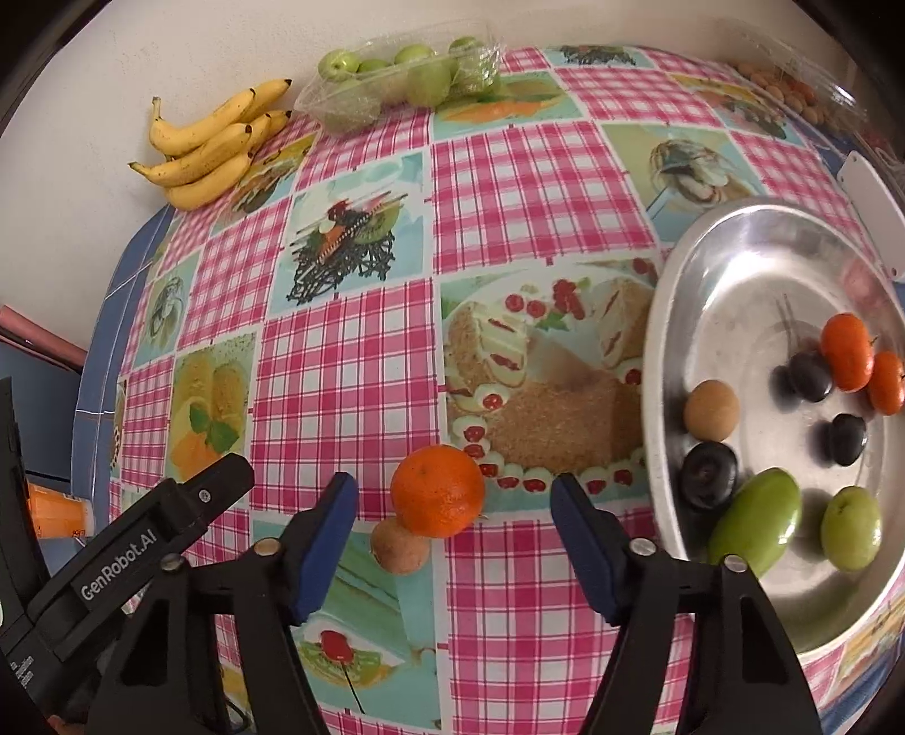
If the frame stays fixed, which way must the picture move to put the tray at (718, 330) in the centre, left or right?
Options: right | left

left

Is the horizontal gap from the tray at (718, 330) to the right edge bigger than half the image width?
Options: yes | no

no

